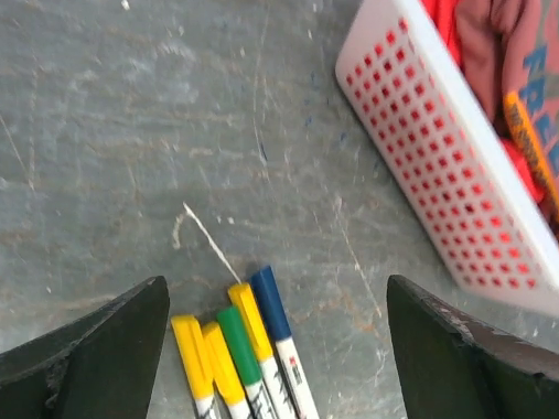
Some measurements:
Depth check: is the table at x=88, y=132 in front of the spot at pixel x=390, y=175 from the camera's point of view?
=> yes
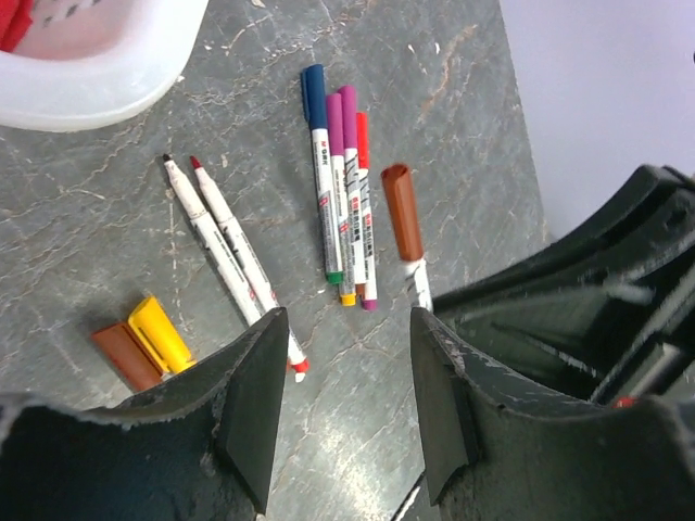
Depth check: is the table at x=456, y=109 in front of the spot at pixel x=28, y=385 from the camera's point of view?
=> no
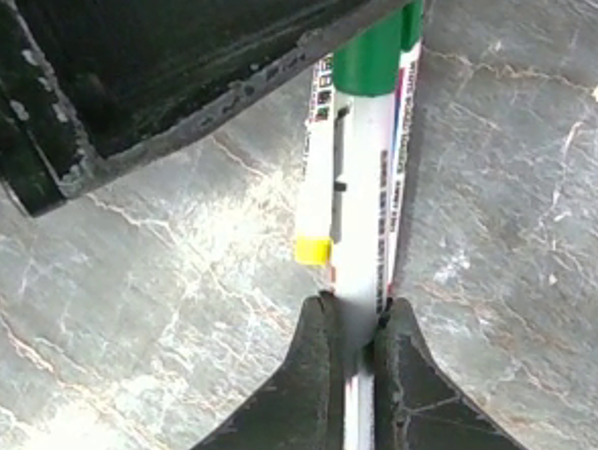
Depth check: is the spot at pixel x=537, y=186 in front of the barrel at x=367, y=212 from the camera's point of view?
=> no
